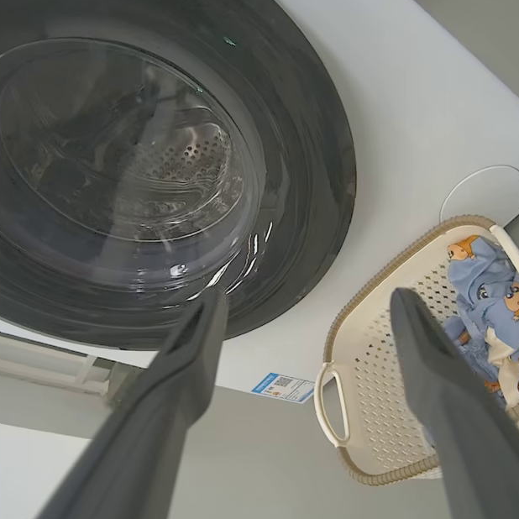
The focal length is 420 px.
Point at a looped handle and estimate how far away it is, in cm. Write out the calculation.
Pixel: (335, 438)
Edge pixels: (323, 366), (337, 447)
Size in pixels = √((337 − 323)² + (447 − 366)²) = 82 px
Actual size ≈ 9.7 cm
Depth = focal length × actual size ÷ size in pixels = 420 × 9.7 ÷ 82 = 49.7 cm
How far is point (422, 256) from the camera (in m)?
0.506
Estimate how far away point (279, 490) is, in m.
0.754
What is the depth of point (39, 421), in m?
1.463
